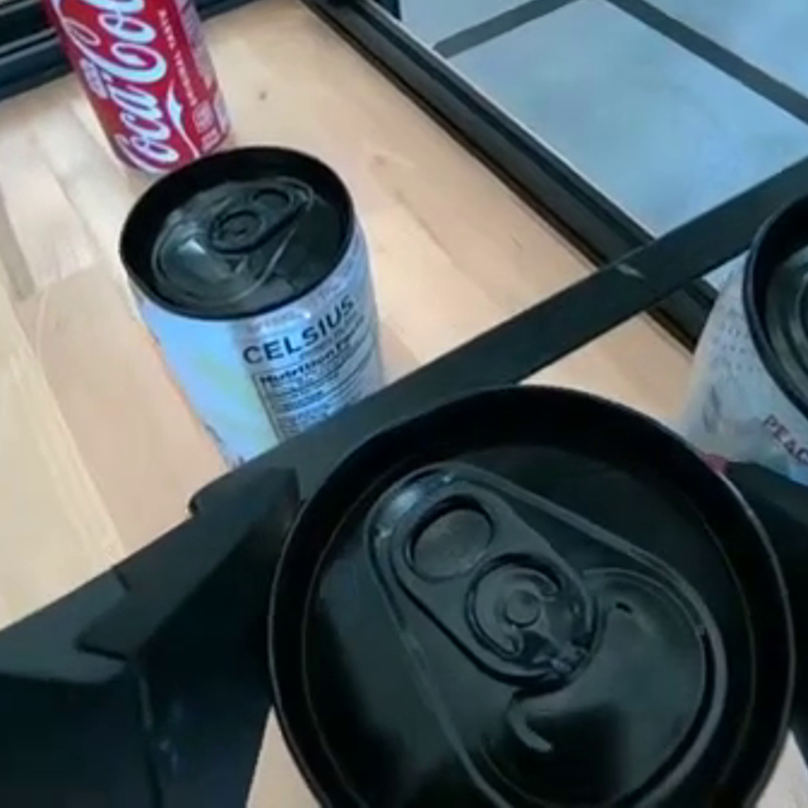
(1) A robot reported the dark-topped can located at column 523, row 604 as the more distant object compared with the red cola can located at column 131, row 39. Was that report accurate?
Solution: no
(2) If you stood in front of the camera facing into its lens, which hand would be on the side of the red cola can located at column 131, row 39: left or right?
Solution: right
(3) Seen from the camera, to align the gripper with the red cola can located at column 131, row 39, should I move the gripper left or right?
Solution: left
